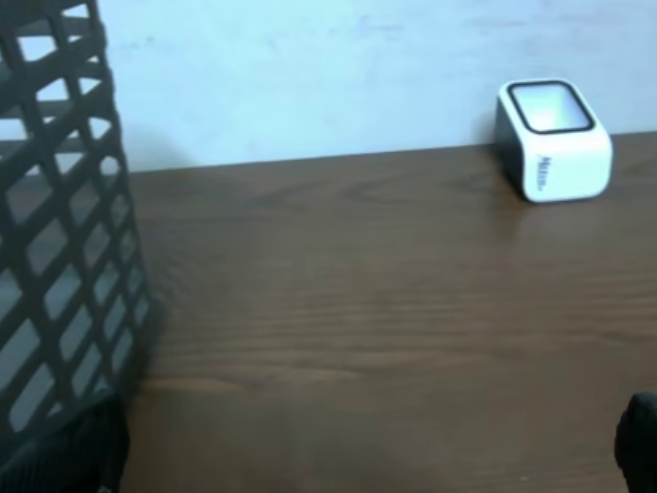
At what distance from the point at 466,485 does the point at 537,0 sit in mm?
491

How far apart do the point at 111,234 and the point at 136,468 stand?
125 mm

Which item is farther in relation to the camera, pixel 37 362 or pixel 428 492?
pixel 428 492

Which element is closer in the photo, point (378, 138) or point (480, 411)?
point (480, 411)

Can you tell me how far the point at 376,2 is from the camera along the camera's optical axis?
1.719ft

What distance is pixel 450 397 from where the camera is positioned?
301mm

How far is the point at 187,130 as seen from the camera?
59.3 cm

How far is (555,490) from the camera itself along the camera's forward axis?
248 mm

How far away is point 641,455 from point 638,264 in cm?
36.4

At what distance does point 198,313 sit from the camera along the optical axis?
15.14 inches

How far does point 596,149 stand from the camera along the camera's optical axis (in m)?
0.450

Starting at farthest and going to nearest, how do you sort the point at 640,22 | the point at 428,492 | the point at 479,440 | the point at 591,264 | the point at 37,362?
the point at 640,22
the point at 591,264
the point at 479,440
the point at 428,492
the point at 37,362

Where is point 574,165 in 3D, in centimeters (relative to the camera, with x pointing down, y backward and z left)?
(-7.5, -45.7, -22.8)

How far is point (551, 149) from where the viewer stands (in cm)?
45.2

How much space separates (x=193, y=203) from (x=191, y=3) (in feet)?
0.658

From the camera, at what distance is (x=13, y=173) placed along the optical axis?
0.590 ft

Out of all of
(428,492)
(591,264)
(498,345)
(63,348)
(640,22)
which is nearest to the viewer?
(63,348)

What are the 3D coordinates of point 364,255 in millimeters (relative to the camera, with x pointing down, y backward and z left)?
(7, -431, -31)

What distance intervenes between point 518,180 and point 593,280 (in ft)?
0.470

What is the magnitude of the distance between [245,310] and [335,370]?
0.092m

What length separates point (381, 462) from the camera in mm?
270

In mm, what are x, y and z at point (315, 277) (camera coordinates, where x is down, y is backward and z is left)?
(24, -411, 10)
